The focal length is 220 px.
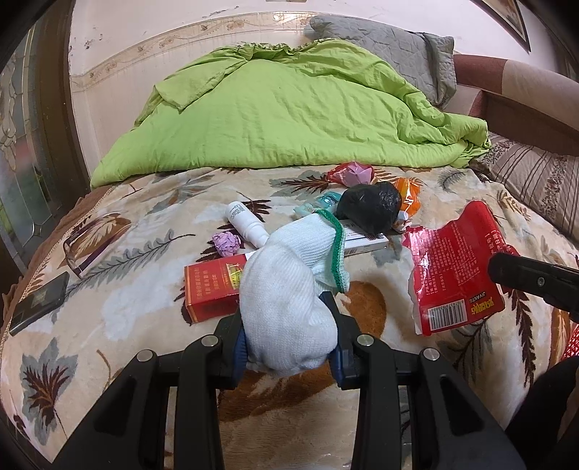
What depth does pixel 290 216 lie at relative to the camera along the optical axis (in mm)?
312

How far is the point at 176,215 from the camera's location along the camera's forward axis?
30.8 cm

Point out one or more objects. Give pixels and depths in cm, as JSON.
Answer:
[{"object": "white knitted glove", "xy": [290, 289], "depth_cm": 8.6}, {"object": "leaf-patterned bed blanket", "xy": [119, 300], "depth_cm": 18.4}, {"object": "red cigarette pack", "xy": [212, 286], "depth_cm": 18.0}]

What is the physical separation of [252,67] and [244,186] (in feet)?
1.46

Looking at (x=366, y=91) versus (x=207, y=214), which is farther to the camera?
(x=366, y=91)

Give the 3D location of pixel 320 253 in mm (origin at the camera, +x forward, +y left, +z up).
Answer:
(124, -18, -7)

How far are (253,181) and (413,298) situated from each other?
0.36 m

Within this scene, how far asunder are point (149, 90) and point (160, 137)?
497 millimetres

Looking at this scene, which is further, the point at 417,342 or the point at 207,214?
the point at 207,214

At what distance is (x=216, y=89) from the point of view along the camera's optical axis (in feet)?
1.60

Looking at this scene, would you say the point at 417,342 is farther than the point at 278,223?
No

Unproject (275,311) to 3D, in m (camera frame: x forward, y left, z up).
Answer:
(0.081, 0.005, -0.026)

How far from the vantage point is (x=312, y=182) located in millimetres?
417

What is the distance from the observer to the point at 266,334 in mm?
78

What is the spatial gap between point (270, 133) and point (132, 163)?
1.208 feet

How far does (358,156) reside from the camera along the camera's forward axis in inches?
18.97

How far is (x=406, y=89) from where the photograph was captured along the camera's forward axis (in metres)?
0.53

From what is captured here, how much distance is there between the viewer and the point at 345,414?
0.357 ft
